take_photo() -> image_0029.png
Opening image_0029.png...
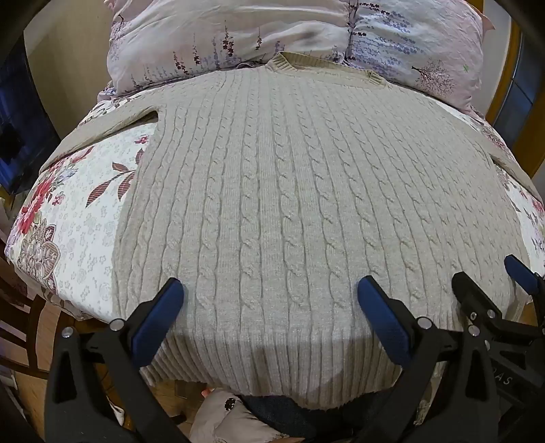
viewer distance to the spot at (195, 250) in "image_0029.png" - 12.1cm.
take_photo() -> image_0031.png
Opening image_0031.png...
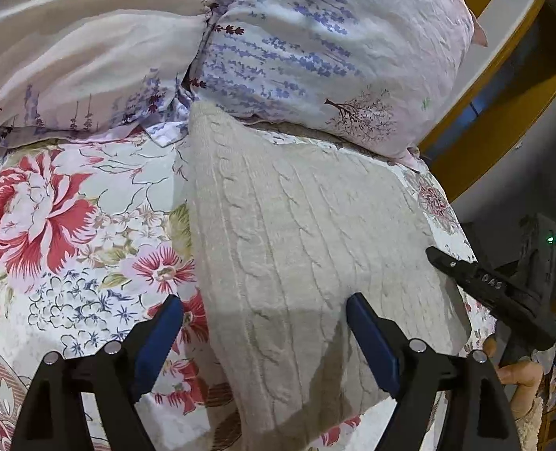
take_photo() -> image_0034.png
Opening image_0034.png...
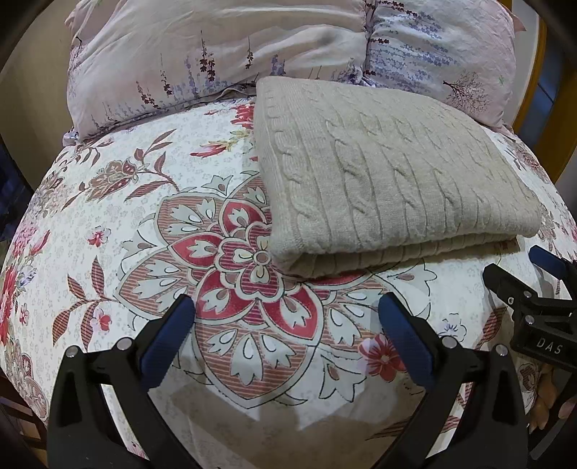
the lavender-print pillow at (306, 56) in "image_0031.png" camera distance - 20.5cm.
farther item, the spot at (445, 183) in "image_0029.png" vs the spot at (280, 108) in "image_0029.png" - The spot at (280, 108) in "image_0029.png".
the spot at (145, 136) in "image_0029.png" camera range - 20.7cm.
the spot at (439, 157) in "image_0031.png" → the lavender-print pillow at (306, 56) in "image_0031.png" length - 158.7cm.
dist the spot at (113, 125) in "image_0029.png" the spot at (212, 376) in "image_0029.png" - 32.7cm.
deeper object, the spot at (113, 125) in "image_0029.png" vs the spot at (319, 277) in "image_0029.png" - The spot at (113, 125) in "image_0029.png".
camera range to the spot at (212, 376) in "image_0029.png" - 9.2cm.
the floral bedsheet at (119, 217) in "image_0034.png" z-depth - 15.0cm.
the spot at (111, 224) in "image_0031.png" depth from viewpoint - 12.9cm.
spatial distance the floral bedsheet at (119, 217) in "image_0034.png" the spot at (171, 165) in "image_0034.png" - 6.9cm.
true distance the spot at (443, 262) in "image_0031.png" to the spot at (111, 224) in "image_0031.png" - 28.7cm.
